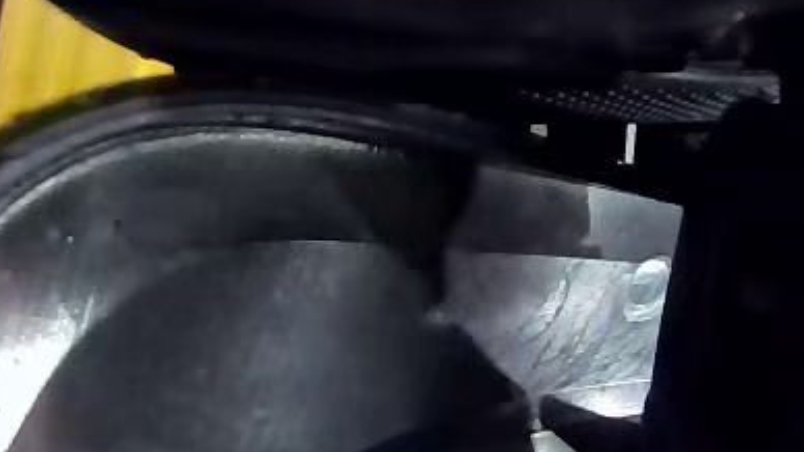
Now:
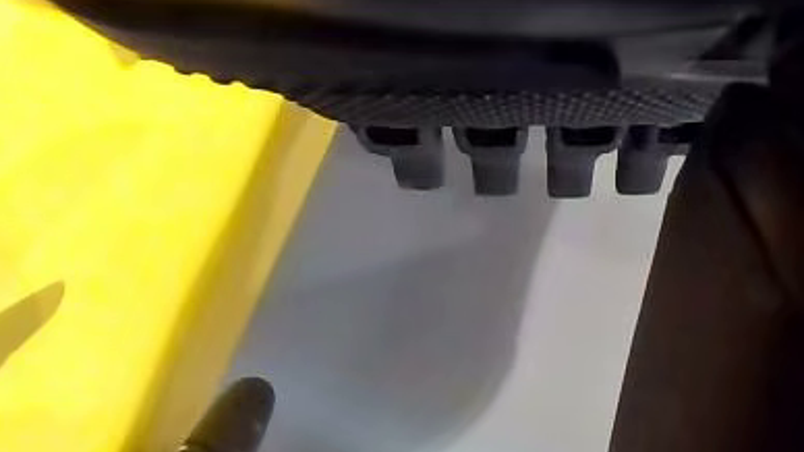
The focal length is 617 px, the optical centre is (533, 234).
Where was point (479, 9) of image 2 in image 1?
on the gripper
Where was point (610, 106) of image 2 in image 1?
on the gripper
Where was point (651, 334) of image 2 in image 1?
on the gripper
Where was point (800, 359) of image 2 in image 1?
on the gripper
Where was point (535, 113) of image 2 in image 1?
on the gripper
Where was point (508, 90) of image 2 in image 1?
on the gripper
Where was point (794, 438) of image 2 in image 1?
on the gripper
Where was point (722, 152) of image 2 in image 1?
on the gripper
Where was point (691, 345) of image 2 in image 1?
on the gripper
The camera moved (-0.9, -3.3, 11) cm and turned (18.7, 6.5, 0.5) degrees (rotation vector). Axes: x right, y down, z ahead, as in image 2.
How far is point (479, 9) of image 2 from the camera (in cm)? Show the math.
In image 1: it moves with the camera, so can't triangulate
Depth by eye ≈ 5.2 cm
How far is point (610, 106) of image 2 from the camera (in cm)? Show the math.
In image 1: it moves with the camera, so can't triangulate
Depth by eye ≈ 7.2 cm
